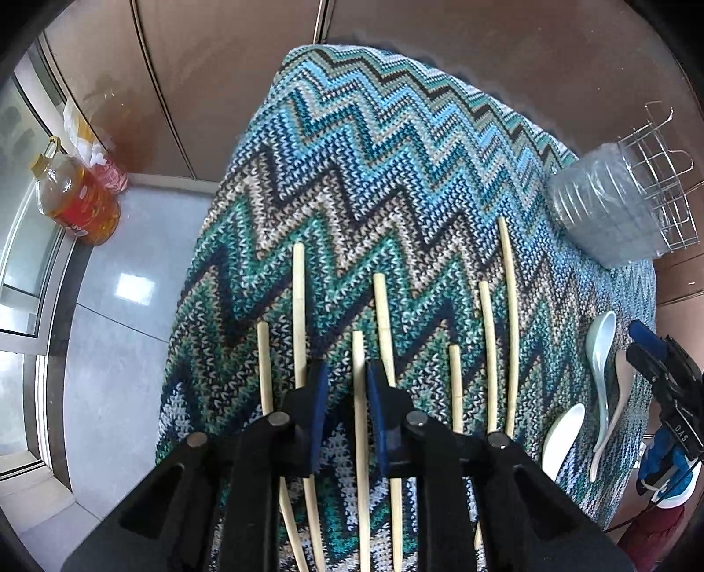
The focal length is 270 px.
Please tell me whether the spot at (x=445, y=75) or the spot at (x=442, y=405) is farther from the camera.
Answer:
The spot at (x=445, y=75).
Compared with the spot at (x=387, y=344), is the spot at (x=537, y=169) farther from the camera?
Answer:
Yes.
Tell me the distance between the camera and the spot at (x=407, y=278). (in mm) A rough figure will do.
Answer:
Roughly 141 mm.
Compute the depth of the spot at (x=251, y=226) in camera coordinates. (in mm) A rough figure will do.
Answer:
Roughly 125 mm.
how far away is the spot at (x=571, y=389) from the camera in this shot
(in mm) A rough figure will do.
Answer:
Roughly 154 mm.
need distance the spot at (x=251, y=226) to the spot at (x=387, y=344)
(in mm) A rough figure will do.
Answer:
Roughly 89 mm.
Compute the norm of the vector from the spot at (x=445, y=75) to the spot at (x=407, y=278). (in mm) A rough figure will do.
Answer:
Roughly 237 mm.
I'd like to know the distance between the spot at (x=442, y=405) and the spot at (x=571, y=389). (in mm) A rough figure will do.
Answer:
Roughly 133 mm.
